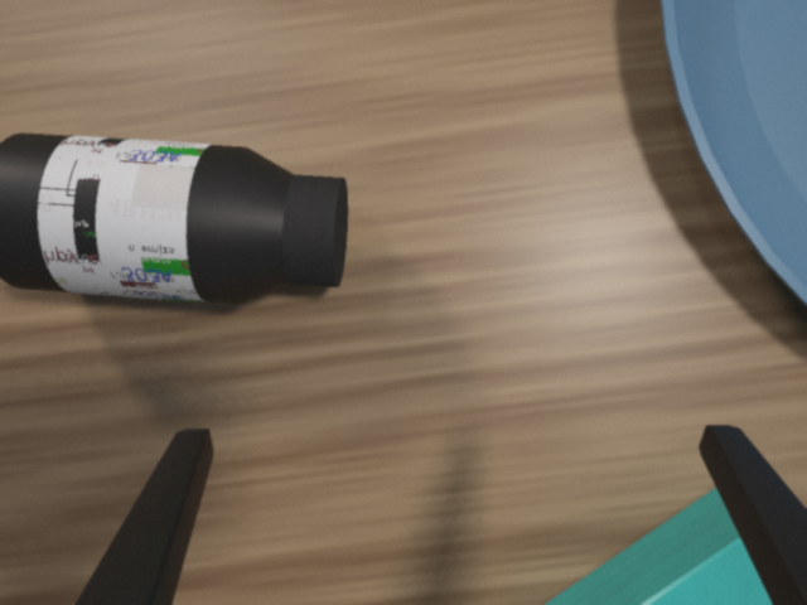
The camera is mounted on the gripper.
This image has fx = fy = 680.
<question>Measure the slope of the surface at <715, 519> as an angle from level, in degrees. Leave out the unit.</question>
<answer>90</answer>
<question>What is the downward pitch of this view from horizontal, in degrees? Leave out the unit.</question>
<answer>88</answer>
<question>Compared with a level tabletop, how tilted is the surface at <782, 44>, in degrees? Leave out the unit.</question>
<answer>0</answer>
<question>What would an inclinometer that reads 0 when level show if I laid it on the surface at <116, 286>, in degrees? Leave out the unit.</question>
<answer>65</answer>
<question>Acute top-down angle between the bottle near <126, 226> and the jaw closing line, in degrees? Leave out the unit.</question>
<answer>4</answer>
